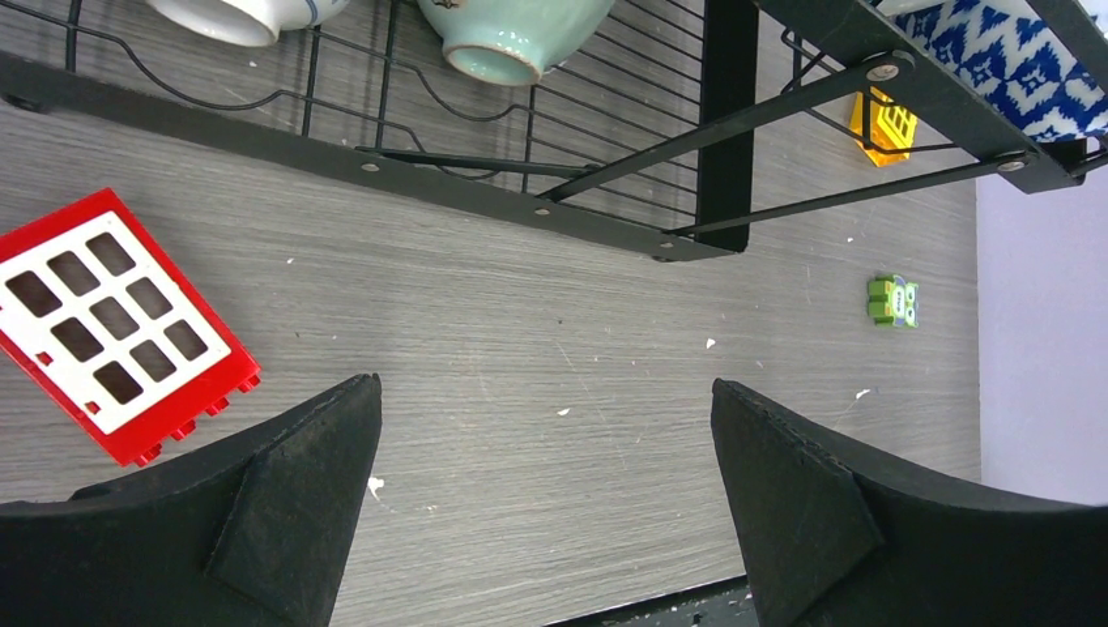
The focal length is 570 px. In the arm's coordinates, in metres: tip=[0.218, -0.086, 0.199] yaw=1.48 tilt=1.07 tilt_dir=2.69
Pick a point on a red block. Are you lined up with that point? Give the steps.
Red block: at (118, 327)
Going straight down, the gripper lands at: (357, 375)
Gap right in the image ~ -0.103 m
Gap up in the image ~ 0.020 m
Image right, in the arm's axes = (cos(yaw), sin(yaw)) = (cos(1.48), sin(1.48)) = (0.091, 0.996)
Image up, in the arm's axes = (-sin(yaw), cos(yaw)) = (-0.996, 0.091)
Move = gap right * image right + gap up * image up = -0.103 * (0.091, 0.996) + 0.020 * (-0.996, 0.091) = (-0.029, -0.101) m
Target = tip + move = (0.218, -0.086) + (-0.029, -0.101) = (0.189, -0.187) m
Distance to move = sqrt((-0.029)**2 + (-0.101)**2) = 0.105 m
Lined up (within 0.02 m)? 0.105 >= 0.02, so no
